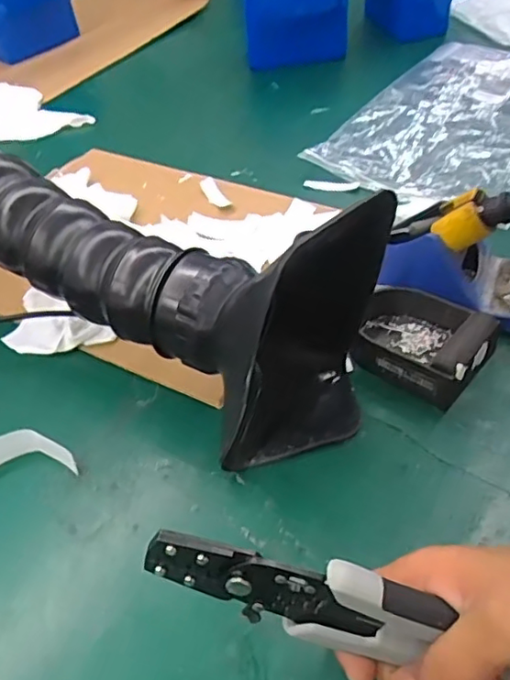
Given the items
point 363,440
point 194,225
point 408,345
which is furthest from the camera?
point 194,225

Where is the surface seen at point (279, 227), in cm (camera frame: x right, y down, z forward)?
(2.3, -10.7, 58.7)

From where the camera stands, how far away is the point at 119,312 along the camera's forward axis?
1.345ft

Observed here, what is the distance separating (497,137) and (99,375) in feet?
1.641

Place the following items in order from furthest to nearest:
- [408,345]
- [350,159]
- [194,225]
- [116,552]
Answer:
1. [350,159]
2. [194,225]
3. [408,345]
4. [116,552]

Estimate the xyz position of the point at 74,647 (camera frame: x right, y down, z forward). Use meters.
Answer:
(-0.103, 0.176, 0.328)

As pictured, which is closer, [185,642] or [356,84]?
[185,642]

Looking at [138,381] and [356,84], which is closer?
[138,381]

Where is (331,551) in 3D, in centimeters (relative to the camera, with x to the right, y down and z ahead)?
(4.6, 12.8, 35.1)

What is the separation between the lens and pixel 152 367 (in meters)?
0.466

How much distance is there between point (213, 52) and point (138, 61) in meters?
0.115

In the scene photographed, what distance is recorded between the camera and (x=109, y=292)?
415 mm

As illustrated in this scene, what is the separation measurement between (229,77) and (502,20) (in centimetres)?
40.2

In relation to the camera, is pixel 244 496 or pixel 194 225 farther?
pixel 194 225

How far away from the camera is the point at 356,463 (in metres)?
0.398

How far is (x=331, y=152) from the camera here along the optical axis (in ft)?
2.188

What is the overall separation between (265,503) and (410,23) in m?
0.787

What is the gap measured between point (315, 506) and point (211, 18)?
852mm

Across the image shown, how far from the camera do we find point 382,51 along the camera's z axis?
91.5 cm

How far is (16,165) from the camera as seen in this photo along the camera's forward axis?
1.518 feet

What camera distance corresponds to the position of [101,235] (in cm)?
42.7

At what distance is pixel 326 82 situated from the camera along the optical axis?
0.875 meters

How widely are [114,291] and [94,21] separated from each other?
0.732m
